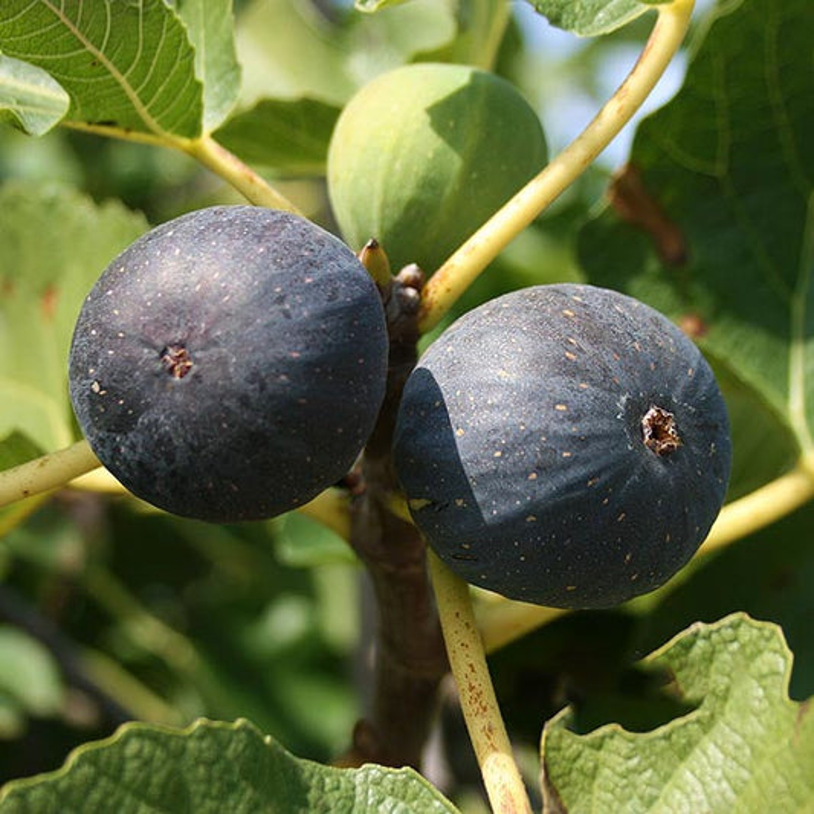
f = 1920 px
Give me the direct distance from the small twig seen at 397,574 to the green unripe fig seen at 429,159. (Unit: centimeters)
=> Looks like 6.9 cm.
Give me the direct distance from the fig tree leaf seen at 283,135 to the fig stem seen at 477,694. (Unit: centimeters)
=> Looks like 13.4 cm.
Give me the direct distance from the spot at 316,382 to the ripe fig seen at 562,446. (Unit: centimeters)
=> Looks like 3.7 cm.
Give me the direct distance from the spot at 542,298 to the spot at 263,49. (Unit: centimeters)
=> Looks like 21.6 cm.
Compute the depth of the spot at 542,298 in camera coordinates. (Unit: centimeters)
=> Somewhere near 28.9 cm.
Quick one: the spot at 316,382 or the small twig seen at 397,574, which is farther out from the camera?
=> The small twig seen at 397,574 is further away.
